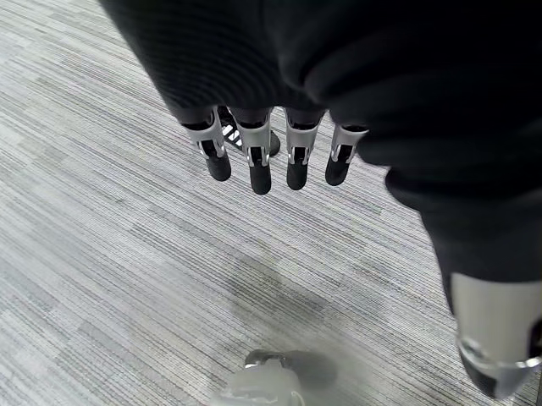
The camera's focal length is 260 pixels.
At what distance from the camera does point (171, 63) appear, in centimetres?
7.5 cm.
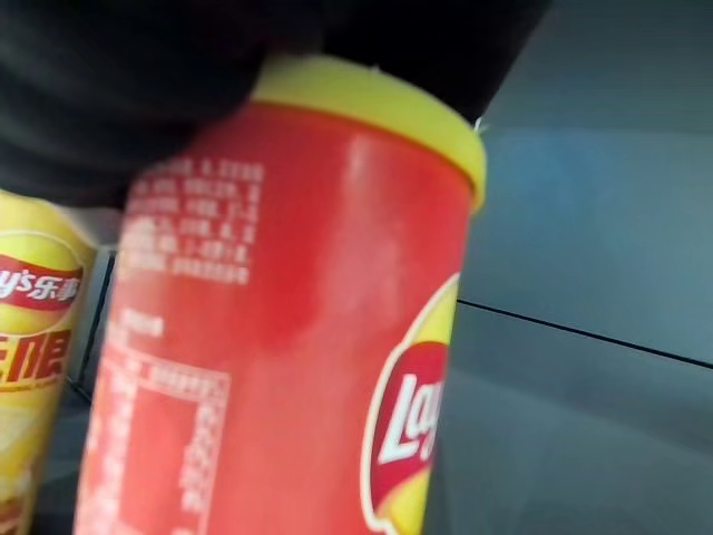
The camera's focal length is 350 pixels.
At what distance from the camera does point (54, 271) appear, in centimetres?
16.1 cm.
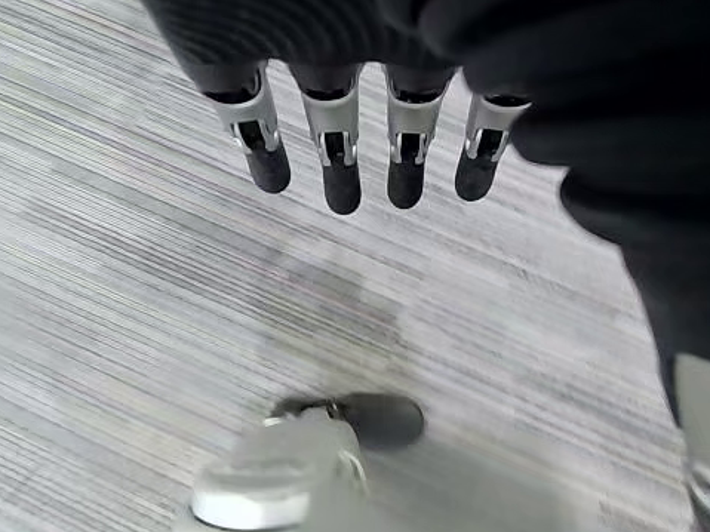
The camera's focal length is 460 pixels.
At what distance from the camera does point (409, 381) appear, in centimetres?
52.6 cm.
